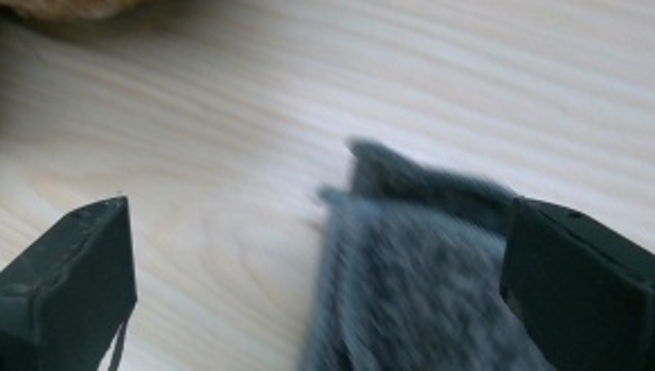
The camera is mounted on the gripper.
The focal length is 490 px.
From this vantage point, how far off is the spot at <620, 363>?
72 mm.
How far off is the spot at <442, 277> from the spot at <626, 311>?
96 mm.
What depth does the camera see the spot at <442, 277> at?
166 mm.
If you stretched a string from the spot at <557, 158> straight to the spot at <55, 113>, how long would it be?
205 mm.
